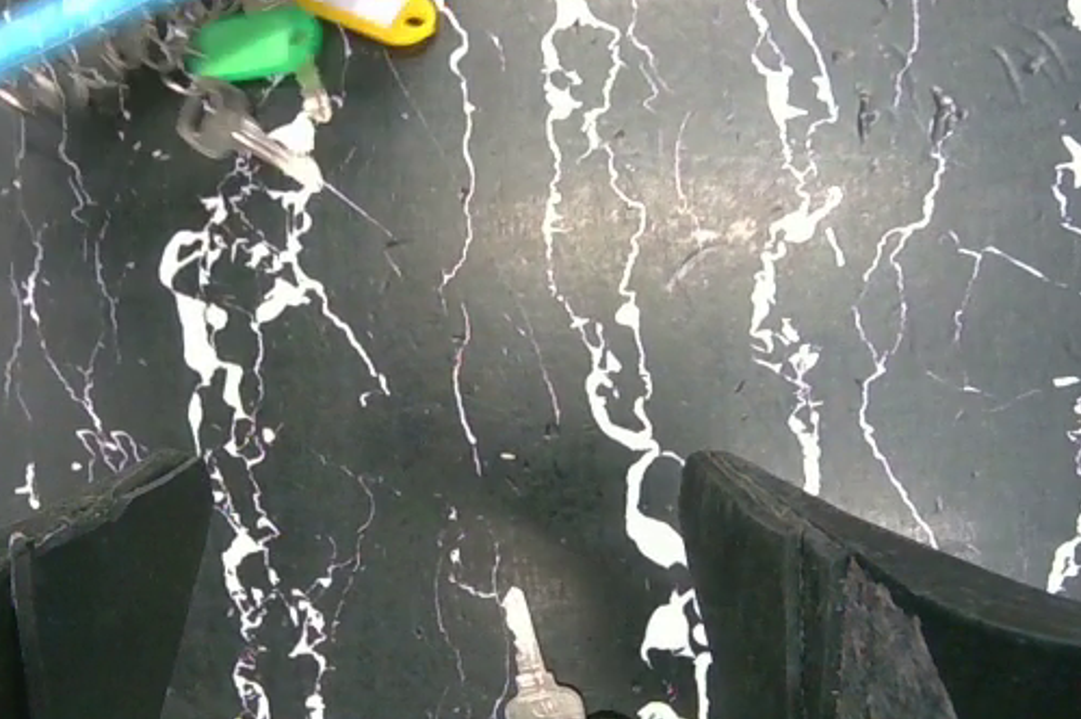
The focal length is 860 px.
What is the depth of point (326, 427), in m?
0.28
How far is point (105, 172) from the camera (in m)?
0.29
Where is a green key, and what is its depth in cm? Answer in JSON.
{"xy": [267, 44], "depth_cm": 27.0}
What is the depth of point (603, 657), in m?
0.26
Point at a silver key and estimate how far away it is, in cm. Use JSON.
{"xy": [544, 715], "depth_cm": 26.5}
